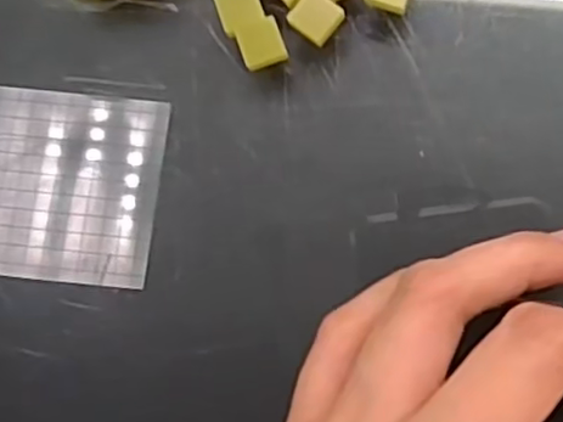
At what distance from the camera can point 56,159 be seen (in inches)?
98.98

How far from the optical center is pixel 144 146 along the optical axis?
254.8 cm

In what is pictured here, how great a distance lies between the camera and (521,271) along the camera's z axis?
0.521ft

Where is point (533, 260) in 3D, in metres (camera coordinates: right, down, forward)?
(0.054, 0.011, 0.160)

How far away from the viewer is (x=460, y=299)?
0.154 metres

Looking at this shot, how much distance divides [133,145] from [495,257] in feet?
7.936

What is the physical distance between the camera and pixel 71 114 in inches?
99.14

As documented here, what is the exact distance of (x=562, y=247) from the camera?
16.3cm

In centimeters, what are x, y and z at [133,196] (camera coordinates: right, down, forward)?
(-46.8, -5.5, 257.9)

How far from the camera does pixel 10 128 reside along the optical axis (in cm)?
244.3

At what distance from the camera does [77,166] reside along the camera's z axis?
8.358 ft

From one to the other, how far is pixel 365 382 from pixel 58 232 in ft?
8.218

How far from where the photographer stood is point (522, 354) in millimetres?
140

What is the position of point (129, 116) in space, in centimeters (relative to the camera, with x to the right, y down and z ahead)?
(-46.5, -30.3, 247.5)
